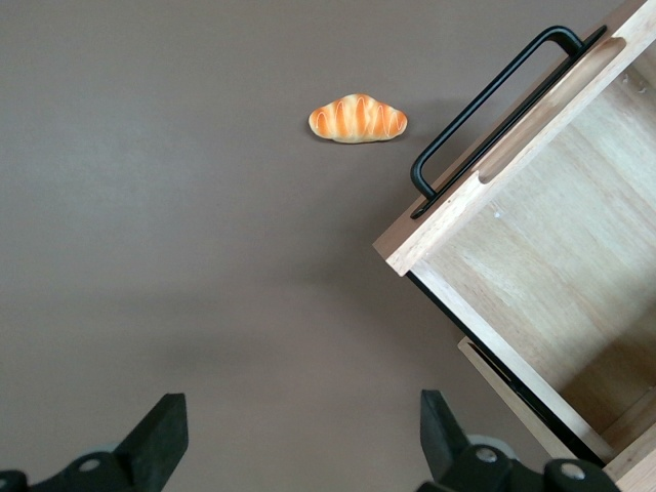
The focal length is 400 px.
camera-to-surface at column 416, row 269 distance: 30 cm
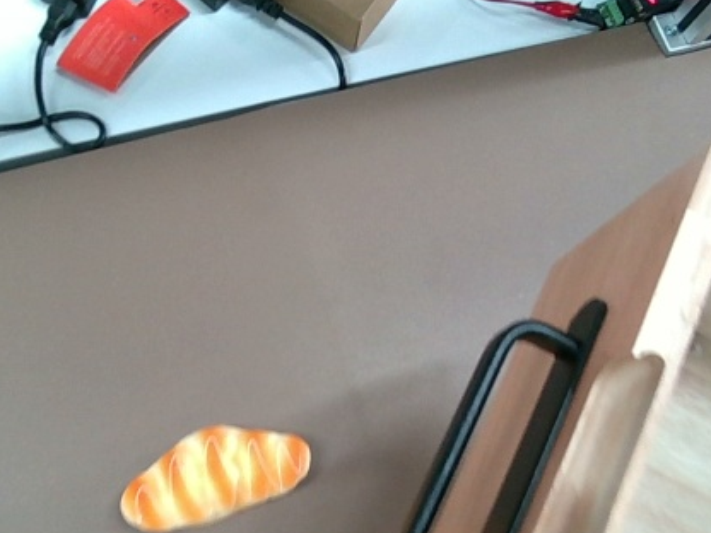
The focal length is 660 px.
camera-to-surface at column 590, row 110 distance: 62 cm
